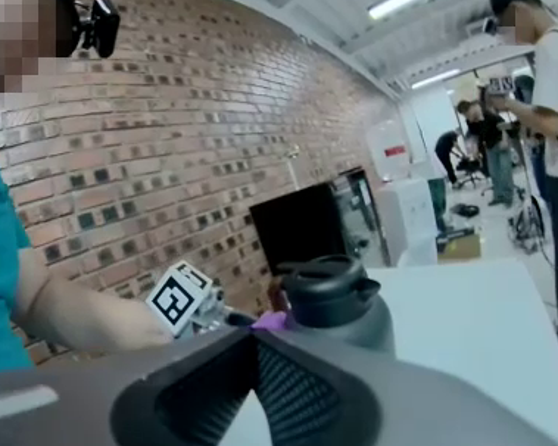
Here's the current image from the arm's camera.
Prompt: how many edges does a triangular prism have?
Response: 9 edges

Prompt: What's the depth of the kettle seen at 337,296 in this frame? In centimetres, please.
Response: 21.5

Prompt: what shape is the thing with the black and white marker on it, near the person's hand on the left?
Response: cube-like

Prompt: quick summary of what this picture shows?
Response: A wide-angle gripper view of a white table with a dark lidded pot-like container on it, a person's arm on the left, a brick wall behind, and several people in the background on the right.

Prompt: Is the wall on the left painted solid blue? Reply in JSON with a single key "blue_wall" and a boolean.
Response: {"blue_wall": false}

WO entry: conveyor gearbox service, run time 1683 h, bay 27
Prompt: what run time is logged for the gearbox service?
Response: 1683 h

